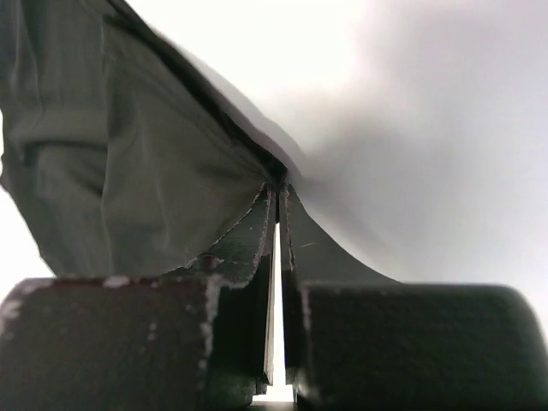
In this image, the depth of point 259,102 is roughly 17.6cm.
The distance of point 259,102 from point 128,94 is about 12.5cm.
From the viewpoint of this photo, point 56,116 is 31.5cm away.
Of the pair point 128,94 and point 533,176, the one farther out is point 128,94.
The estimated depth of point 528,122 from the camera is 10.9cm.
